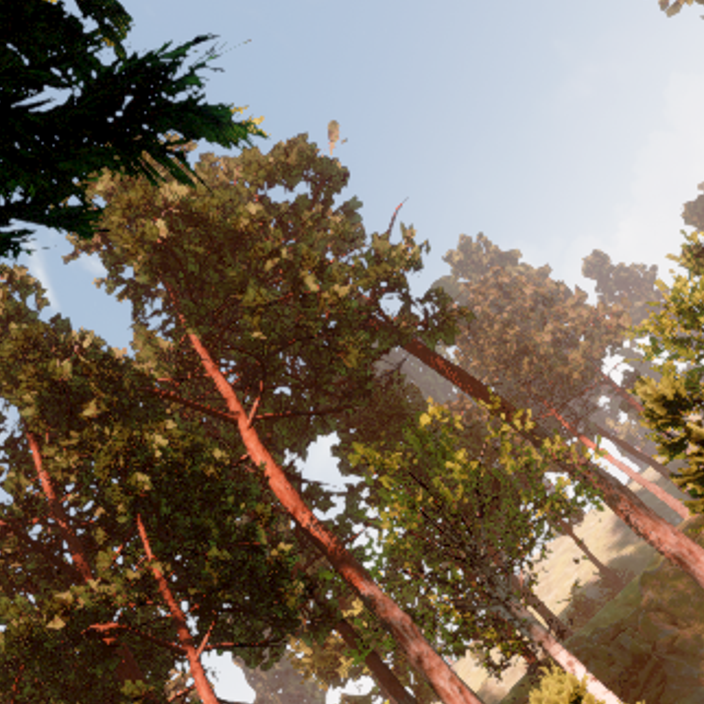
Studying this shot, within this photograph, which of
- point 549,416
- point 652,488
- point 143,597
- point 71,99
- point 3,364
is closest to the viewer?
point 71,99

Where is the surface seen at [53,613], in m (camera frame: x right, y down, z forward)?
(-9.15, 7.97, 21.83)

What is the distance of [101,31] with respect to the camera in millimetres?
3735

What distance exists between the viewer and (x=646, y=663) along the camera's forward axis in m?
39.5

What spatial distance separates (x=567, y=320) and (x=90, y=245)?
171 ft

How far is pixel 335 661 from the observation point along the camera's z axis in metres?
56.4

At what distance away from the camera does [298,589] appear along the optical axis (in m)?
22.7

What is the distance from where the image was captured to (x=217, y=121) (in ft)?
12.7

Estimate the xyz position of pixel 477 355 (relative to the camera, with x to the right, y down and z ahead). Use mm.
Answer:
(12379, 215, 68919)

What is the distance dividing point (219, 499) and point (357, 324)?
14.3 m

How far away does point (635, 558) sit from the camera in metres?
70.4

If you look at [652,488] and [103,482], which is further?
[652,488]

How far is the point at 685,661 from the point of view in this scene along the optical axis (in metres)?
40.3

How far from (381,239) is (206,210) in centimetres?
961

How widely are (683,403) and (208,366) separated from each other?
24652 mm

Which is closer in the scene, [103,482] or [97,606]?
[97,606]

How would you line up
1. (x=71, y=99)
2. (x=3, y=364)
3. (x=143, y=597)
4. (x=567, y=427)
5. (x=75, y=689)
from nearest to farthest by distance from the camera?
(x=71, y=99) < (x=143, y=597) < (x=75, y=689) < (x=3, y=364) < (x=567, y=427)

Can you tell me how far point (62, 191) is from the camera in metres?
3.58

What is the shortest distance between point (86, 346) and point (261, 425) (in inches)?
471

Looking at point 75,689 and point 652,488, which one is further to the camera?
point 652,488

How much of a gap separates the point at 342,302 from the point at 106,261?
15703 millimetres

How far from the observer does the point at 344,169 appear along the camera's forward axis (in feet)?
148

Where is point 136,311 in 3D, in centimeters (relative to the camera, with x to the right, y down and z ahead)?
(-1250, -241, 4070)
